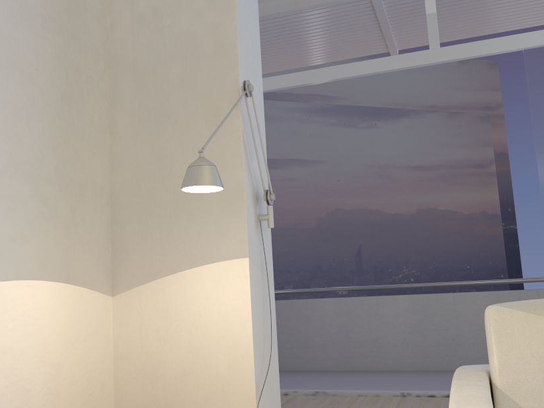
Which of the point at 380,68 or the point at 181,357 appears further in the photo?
the point at 380,68

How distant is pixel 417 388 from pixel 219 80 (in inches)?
133

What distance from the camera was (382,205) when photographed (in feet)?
34.3

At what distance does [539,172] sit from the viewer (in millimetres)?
4727

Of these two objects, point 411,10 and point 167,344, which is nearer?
point 167,344

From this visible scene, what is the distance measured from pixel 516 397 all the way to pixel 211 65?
191 cm

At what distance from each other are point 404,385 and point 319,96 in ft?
21.9

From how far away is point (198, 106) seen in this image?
279 centimetres

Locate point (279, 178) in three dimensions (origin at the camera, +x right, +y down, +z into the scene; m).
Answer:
(0.12, -0.42, 9.79)

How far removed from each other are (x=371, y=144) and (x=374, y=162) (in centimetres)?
32

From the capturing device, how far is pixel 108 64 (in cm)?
298

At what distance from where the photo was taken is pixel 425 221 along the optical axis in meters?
10.8

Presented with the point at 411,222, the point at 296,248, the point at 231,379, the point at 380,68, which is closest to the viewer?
the point at 231,379

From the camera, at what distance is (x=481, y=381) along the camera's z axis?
7.21 ft

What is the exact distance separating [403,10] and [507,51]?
1.22m

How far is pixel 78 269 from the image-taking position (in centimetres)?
259

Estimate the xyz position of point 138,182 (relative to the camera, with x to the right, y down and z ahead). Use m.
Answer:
(-0.65, -0.11, 2.85)

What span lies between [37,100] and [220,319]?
1.23 m

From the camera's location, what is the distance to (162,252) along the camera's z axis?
2.77 meters

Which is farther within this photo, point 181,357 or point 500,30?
point 500,30

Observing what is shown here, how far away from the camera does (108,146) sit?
2.91 m

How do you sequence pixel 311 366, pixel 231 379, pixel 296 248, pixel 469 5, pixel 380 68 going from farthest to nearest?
pixel 296 248, pixel 311 366, pixel 469 5, pixel 380 68, pixel 231 379

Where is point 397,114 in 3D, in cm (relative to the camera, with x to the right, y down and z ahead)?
(229, -164, 1087)
